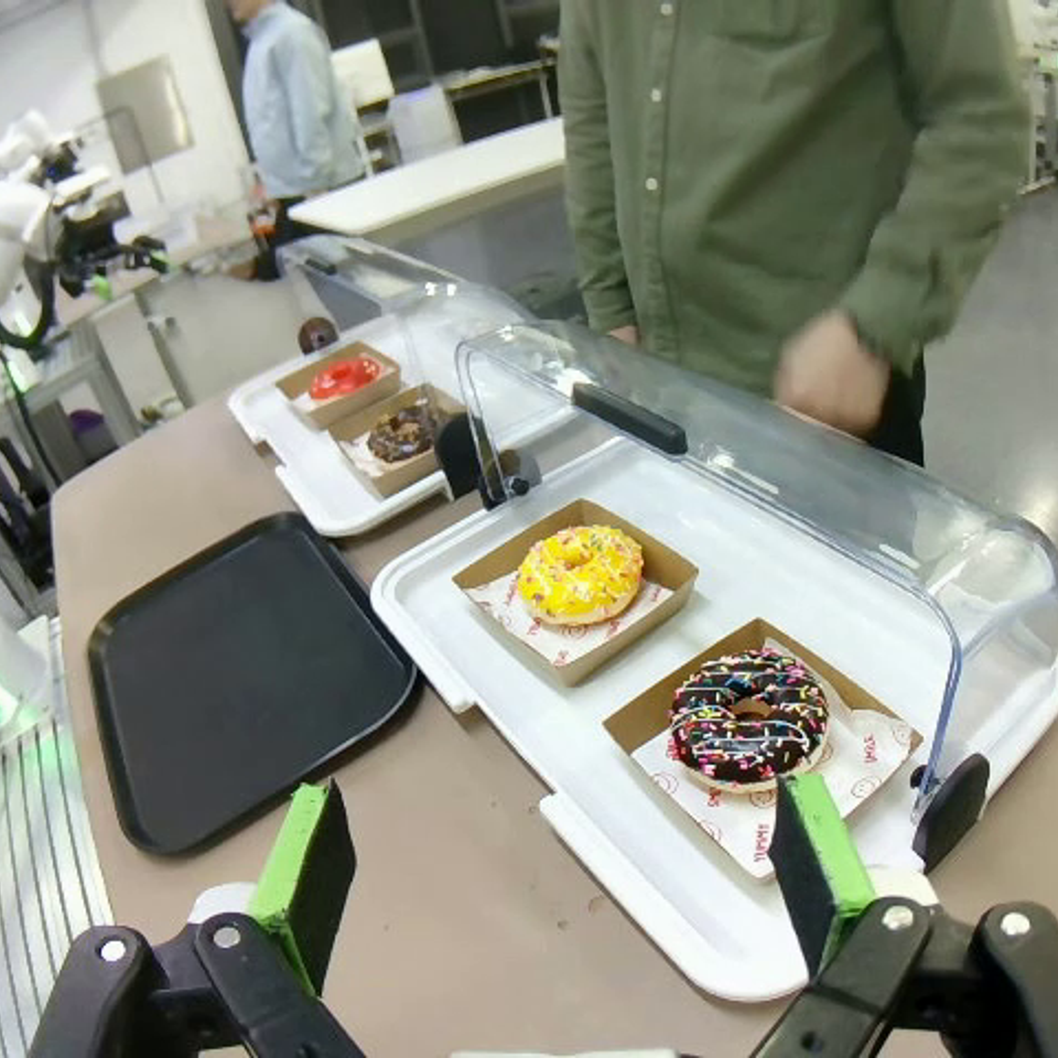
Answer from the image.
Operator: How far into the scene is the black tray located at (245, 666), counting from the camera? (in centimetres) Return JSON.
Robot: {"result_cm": 60.8}
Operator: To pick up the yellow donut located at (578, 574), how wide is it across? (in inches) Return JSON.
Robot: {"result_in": 3.6}
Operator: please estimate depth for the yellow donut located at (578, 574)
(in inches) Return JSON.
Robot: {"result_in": 22.4}
